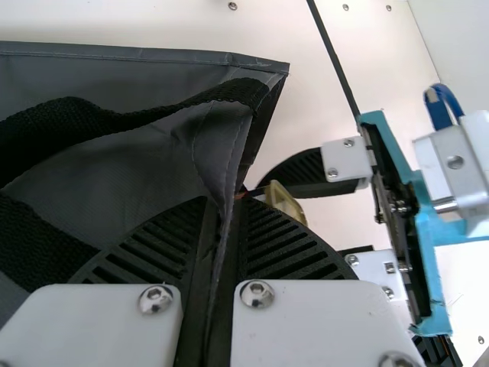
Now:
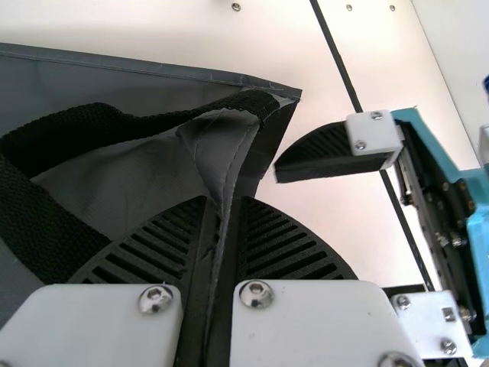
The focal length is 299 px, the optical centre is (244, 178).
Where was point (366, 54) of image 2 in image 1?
[362, 54]
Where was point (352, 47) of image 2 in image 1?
[349, 47]
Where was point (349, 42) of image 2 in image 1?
[346, 41]
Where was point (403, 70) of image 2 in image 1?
[398, 70]
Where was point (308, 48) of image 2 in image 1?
[305, 47]
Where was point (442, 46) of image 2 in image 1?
[438, 46]
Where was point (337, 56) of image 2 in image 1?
[334, 55]
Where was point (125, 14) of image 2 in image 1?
[122, 12]
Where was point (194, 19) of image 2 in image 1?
[191, 17]
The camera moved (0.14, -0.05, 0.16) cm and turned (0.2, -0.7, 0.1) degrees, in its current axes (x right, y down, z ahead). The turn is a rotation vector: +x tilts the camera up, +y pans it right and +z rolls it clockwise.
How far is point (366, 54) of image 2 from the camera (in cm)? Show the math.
Match in image 1: (362, 54)
Lens distortion: small
With the camera's turn undone = (362, 54) rotated by (-0.2, 0.7, -0.1) degrees = (366, 54)
Shift in x = 366 − 366 = 0 px, too small to triangulate
Depth by eye ≈ 54.5 cm
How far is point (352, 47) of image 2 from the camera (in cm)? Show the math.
Match in image 1: (349, 47)
Lens distortion: small
With the camera's turn undone = (349, 47) rotated by (-0.2, 0.7, -0.1) degrees = (353, 47)
Shift in x = 353 − 352 = 1 px, too small to triangulate
Depth by eye ≈ 53.2 cm
